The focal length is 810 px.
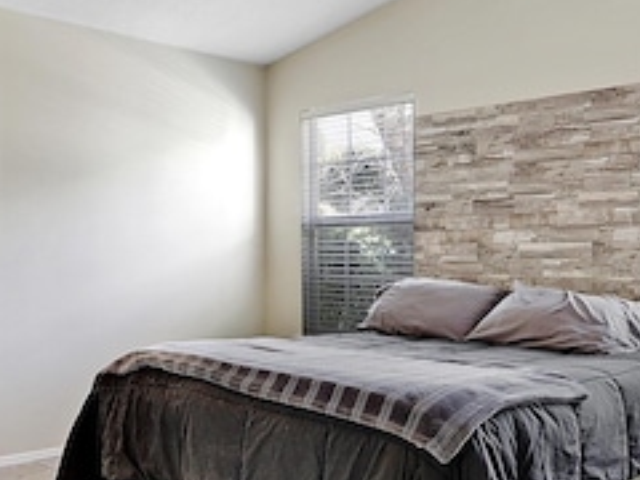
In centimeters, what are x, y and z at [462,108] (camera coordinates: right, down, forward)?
(79, -74, 478)

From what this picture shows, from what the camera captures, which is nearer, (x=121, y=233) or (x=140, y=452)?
(x=140, y=452)

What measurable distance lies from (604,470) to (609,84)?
2160mm

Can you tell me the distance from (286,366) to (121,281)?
2.39 m

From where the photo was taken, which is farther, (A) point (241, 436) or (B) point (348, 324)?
(B) point (348, 324)

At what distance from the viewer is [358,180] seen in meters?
5.37

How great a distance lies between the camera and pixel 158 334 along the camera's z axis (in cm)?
505

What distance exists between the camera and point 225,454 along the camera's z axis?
2787mm

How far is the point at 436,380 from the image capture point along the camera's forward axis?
251cm

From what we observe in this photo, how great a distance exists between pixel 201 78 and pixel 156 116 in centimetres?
49

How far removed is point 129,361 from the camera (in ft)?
10.3

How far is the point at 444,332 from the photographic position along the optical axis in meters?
4.06

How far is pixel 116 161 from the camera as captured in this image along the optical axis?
4.82 m

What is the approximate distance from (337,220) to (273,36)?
4.17 ft

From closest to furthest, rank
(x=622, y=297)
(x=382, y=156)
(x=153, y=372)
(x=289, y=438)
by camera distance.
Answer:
(x=289, y=438), (x=153, y=372), (x=622, y=297), (x=382, y=156)

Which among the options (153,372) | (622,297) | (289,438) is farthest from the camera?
(622,297)

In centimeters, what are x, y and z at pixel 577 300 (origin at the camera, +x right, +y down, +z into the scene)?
(112, 27, 374)

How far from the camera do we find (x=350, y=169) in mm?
5423

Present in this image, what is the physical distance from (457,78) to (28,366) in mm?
2933

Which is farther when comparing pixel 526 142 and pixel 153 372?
pixel 526 142

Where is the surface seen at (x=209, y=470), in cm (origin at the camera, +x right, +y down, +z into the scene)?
(-40, 82, 282)

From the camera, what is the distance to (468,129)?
4745mm

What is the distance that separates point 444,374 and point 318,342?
1.13 m
